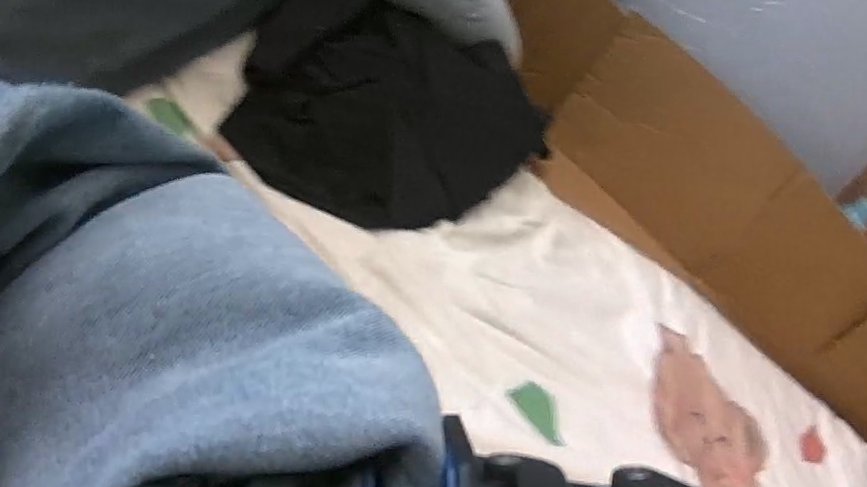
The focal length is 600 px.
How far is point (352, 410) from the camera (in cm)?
9.6
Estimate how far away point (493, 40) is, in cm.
52.1
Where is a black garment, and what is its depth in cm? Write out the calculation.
Location: (390, 125)
Edge pixels: (257, 42), (502, 182)
Apparent size = sqrt((502 - 257)^2 + (182 - 42)^2) = 282 px
Real size: about 24.2 cm
Depth = focal length * real size / apparent size = 600 * 24.2 / 282 = 51.5 cm
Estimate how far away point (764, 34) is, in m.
0.610
